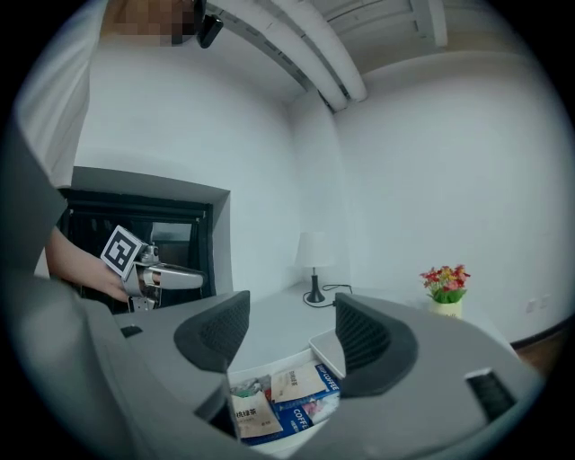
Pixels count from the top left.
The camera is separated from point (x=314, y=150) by 1.06m.
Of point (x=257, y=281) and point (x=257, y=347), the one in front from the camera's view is point (x=257, y=347).
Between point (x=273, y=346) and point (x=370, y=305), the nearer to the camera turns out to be point (x=370, y=305).
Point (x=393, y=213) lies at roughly 0.83m from the camera.
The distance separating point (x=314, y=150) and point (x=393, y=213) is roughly 0.80m.
